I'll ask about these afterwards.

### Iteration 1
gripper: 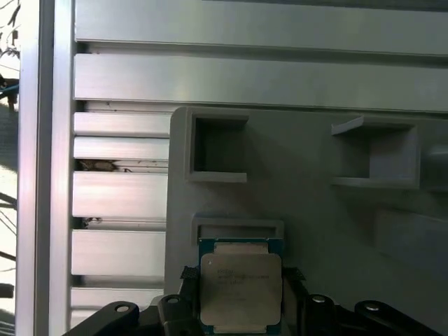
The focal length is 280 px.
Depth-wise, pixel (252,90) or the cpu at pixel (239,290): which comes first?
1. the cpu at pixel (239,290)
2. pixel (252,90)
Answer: 1

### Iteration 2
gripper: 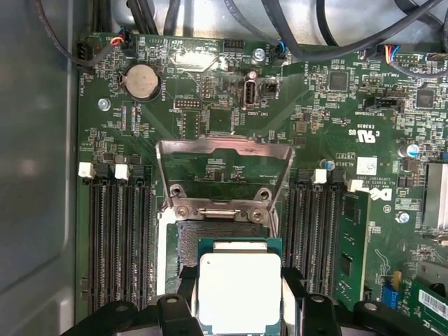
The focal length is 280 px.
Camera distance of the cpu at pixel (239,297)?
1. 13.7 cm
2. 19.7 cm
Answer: 1
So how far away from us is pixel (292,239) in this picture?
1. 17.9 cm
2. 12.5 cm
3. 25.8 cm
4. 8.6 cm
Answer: 1
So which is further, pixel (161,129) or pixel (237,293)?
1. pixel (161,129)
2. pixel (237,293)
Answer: 1
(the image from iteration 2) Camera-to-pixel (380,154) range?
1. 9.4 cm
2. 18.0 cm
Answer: 2
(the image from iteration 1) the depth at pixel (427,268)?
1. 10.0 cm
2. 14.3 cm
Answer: 2

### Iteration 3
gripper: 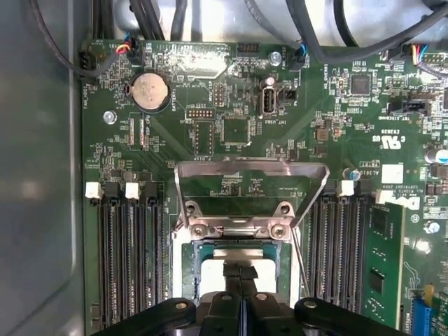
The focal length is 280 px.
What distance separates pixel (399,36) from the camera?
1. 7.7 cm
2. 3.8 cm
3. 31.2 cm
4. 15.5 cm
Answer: 4
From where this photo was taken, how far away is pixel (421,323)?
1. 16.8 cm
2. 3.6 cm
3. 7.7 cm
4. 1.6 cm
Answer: 1
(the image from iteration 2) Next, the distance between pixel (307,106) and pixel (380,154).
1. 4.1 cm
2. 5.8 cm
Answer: 2
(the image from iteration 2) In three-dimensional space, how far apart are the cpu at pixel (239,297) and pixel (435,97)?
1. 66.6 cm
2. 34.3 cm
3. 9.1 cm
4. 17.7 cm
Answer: 4
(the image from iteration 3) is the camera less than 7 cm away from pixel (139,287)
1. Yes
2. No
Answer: 2
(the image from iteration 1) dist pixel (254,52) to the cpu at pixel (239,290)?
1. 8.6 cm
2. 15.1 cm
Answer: 2
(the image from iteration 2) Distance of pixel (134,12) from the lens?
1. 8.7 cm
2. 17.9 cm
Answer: 2
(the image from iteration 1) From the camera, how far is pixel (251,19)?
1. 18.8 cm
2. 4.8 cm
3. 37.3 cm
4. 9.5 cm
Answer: 1
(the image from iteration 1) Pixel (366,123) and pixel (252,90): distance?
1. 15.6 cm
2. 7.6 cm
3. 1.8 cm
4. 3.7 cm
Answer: 2
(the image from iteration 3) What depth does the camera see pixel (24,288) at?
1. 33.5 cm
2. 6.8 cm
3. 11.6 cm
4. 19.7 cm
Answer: 3
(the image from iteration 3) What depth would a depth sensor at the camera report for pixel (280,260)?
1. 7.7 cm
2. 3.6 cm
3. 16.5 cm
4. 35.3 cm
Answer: 3
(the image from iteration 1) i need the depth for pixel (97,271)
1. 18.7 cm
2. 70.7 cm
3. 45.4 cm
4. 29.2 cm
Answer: 1
